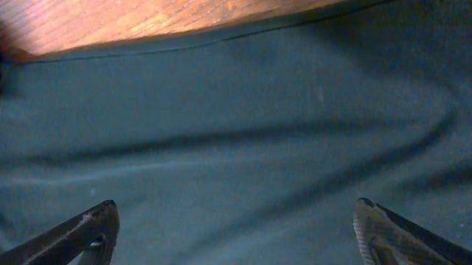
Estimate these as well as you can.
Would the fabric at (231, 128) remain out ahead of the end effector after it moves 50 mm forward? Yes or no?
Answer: yes
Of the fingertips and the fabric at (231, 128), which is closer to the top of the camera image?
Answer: the fabric at (231, 128)
